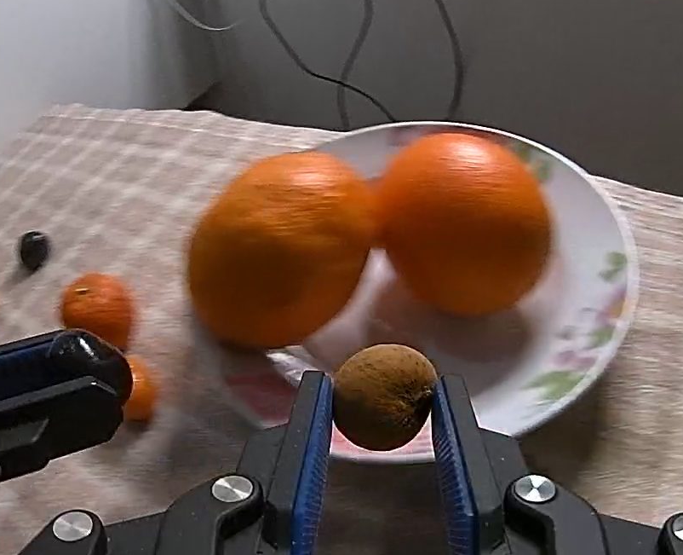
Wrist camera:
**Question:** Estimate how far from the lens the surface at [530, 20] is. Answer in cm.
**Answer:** 46.2cm

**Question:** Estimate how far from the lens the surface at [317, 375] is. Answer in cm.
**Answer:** 11.6cm

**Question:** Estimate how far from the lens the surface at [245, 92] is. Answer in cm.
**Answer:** 71.3cm

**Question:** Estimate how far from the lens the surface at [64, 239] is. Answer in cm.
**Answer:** 31.0cm

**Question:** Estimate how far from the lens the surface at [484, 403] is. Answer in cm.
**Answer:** 16.4cm

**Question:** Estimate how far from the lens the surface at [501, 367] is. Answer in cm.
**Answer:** 18.2cm

